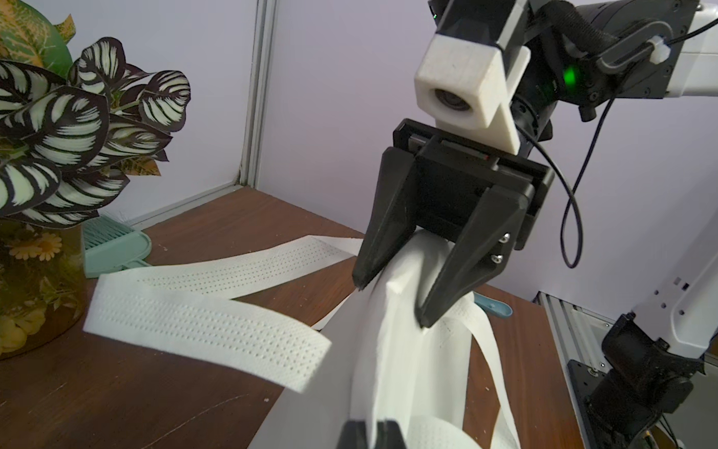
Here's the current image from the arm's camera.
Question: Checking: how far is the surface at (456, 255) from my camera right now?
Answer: The surface at (456, 255) sits about 18.2 cm away.

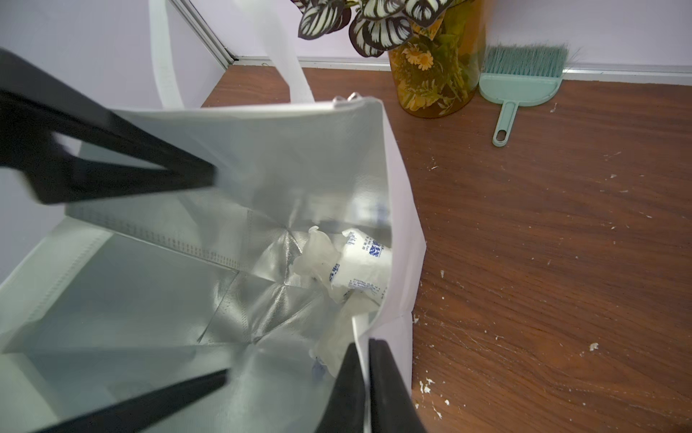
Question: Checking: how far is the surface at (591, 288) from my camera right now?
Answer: The surface at (591, 288) sits about 27.4 cm away.

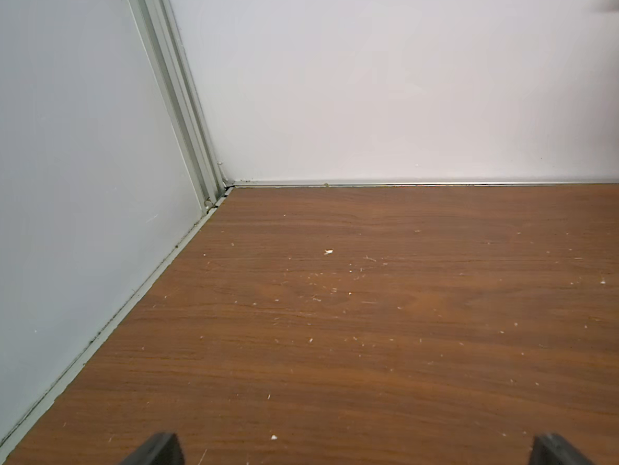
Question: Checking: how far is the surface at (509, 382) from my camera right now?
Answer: The surface at (509, 382) sits about 20.9 cm away.

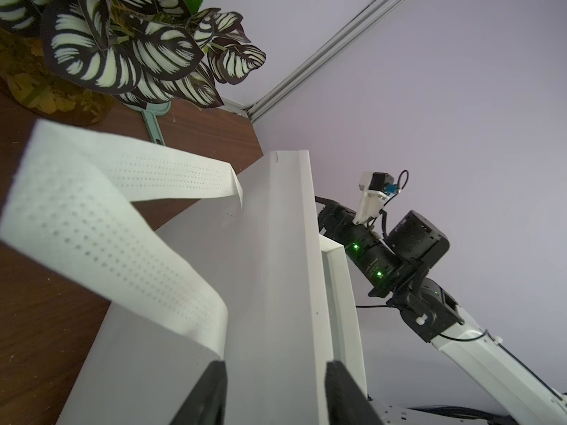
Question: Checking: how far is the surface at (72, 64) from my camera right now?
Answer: The surface at (72, 64) sits about 16.1 cm away.

